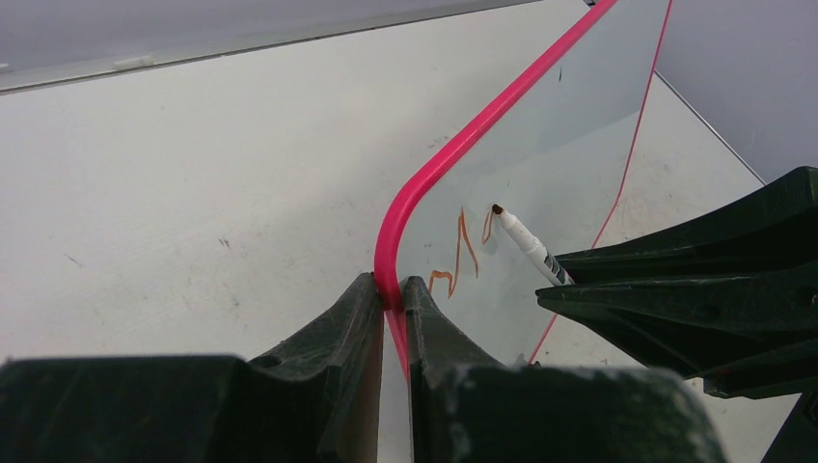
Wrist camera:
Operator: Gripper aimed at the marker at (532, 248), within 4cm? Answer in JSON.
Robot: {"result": false}
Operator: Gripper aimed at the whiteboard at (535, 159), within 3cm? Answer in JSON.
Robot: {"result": false}
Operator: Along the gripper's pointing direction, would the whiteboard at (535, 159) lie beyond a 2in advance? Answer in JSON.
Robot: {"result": true}
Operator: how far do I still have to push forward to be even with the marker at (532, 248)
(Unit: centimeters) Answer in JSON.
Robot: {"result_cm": 4.3}
